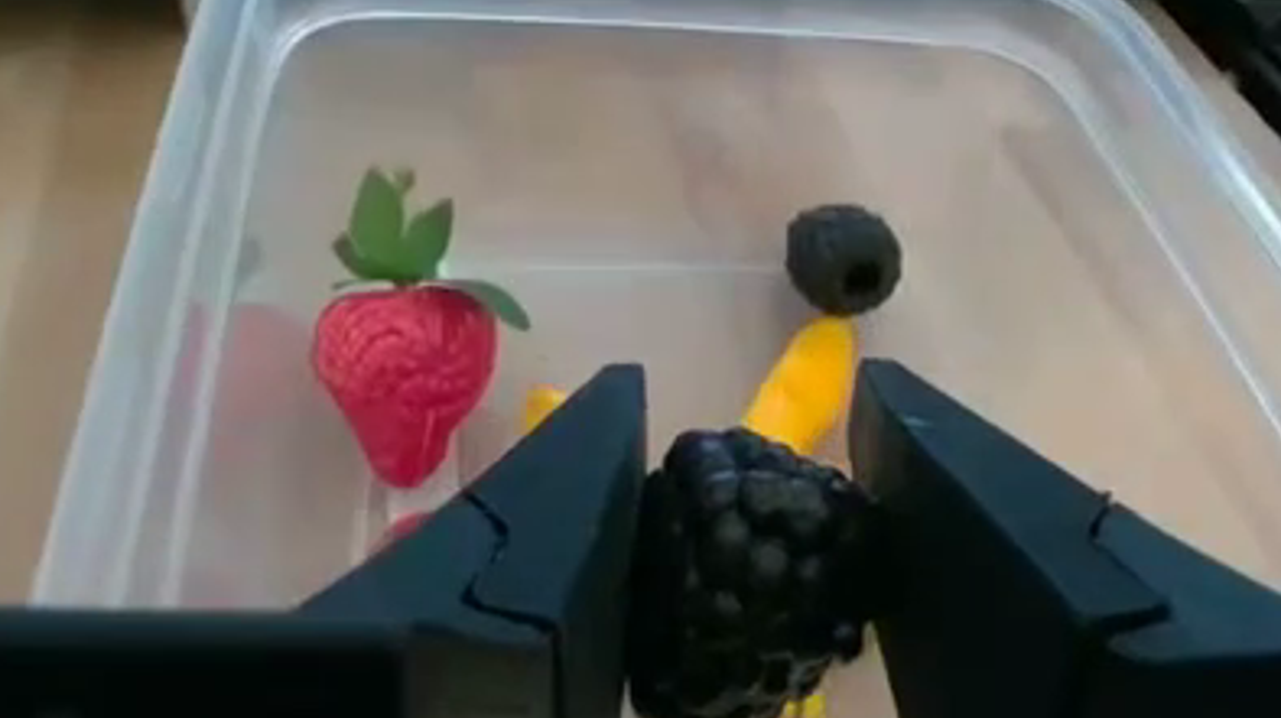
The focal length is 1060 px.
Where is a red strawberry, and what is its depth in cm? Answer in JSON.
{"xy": [408, 352], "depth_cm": 16.9}
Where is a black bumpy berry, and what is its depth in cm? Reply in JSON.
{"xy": [736, 576], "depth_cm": 8.8}
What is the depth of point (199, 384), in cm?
12.3
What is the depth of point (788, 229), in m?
0.225
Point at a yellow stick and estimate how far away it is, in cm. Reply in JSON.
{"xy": [801, 384], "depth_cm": 19.7}
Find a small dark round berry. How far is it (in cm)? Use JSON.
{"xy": [843, 258], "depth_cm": 21.1}
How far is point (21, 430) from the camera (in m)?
0.185
